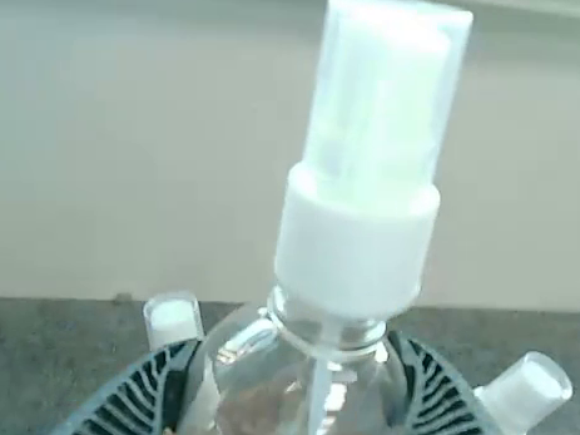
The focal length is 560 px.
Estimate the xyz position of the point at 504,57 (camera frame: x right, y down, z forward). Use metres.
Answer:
(0.137, -0.103, 0.373)

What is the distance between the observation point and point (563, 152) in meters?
0.415

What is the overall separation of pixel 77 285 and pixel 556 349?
36.2 centimetres

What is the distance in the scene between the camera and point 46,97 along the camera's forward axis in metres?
0.337

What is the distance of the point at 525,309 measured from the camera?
1.575 ft

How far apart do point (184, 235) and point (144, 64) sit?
4.64 inches

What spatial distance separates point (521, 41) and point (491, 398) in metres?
0.264

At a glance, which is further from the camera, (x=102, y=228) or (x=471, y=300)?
(x=471, y=300)

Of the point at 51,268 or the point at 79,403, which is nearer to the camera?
the point at 79,403

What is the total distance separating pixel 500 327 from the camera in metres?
0.452

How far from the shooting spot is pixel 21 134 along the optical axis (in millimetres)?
345

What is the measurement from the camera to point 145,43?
0.333 metres

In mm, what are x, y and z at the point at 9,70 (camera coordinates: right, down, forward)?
(-163, -85, 328)

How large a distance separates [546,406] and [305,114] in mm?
240

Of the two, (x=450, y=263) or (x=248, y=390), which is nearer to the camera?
(x=248, y=390)

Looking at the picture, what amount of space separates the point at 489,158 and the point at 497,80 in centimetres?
5.5

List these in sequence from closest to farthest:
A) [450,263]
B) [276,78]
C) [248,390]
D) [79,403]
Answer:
1. [248,390]
2. [79,403]
3. [276,78]
4. [450,263]

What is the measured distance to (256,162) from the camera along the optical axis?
0.378 meters

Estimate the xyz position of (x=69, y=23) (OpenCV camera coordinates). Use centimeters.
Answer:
(-12.5, -11.0, 32.2)

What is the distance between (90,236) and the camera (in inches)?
15.07

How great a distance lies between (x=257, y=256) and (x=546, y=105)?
0.736ft

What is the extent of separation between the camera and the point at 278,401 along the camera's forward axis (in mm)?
97

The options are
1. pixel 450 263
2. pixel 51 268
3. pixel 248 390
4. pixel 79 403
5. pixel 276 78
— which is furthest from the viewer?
pixel 450 263
